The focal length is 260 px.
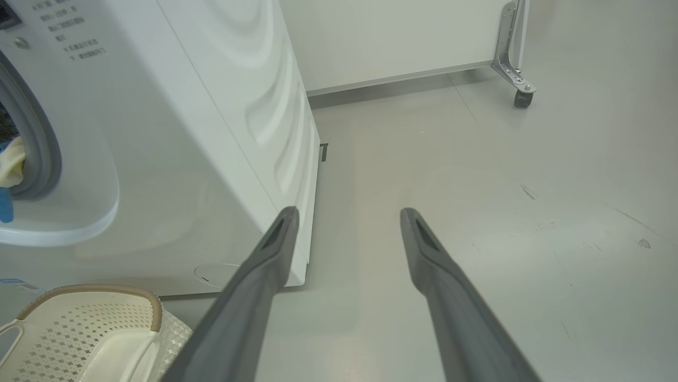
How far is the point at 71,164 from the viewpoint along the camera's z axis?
274 mm

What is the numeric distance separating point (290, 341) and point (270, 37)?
515mm

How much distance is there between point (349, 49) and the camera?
2.510ft

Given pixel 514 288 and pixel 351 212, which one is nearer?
pixel 514 288

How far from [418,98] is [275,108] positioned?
598mm

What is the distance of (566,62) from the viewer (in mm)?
852

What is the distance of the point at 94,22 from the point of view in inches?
6.36

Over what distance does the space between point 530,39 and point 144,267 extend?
1.443m

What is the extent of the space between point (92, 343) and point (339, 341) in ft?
1.529

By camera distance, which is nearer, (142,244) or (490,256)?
(142,244)

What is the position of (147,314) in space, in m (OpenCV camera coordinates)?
(-0.321, 0.214, 0.436)

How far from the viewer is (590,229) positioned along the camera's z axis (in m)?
0.458

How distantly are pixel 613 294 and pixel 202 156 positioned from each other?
0.609m

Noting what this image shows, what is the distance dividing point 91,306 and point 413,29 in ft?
3.192

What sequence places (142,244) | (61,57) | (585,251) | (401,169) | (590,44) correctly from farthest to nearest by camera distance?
(590,44) > (401,169) > (585,251) > (142,244) > (61,57)

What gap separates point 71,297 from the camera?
41.3cm

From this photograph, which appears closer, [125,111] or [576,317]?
[125,111]

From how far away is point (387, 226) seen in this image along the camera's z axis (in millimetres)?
549

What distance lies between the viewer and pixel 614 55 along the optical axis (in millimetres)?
830

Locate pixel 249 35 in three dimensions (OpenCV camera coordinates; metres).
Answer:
(-0.120, -0.215, 0.359)

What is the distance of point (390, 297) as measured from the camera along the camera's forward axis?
0.449m

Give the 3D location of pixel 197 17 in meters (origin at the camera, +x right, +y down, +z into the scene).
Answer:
(-0.133, -0.167, 0.247)

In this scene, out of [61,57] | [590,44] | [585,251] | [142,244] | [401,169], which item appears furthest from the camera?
[590,44]
